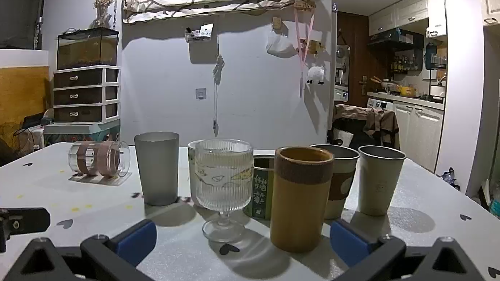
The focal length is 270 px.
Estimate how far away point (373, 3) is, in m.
2.452
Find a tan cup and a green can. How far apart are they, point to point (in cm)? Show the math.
Tan cup: at (303, 170), depth ≈ 28.5 cm
Green can: at (258, 208), depth ≈ 39.5 cm
Offset in the image plane ≈ 7.5 cm
Depth offset = 39.5 - 28.5 = 11.0 cm
Total distance = √(offset in the image plane² + depth offset²) = √(7.5² + 11.0²) = 13.3 cm
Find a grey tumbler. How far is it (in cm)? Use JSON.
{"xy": [156, 149], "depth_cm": 39.6}
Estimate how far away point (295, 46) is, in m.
1.248
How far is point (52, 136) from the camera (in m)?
1.112
